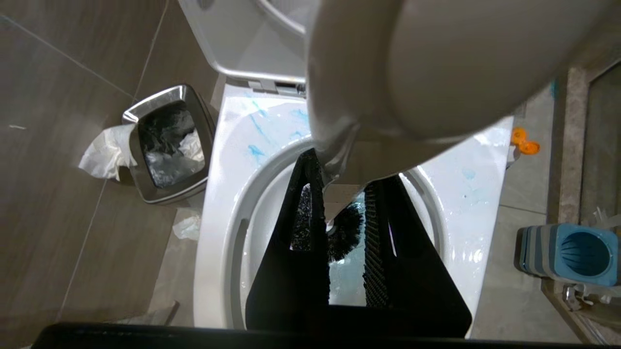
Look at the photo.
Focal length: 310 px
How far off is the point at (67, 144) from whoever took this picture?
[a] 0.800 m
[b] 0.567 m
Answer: b
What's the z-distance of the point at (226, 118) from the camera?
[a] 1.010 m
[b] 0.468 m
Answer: b
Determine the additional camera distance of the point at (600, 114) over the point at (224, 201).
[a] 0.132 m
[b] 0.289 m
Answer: b
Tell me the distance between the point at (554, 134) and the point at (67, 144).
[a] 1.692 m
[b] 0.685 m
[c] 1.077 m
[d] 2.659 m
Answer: c
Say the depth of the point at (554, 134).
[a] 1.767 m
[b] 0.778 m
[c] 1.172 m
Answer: b
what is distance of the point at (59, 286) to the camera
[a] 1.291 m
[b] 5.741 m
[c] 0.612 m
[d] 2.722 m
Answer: c
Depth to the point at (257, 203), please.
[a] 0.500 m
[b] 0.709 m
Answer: a
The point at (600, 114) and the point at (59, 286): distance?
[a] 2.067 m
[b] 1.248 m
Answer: b
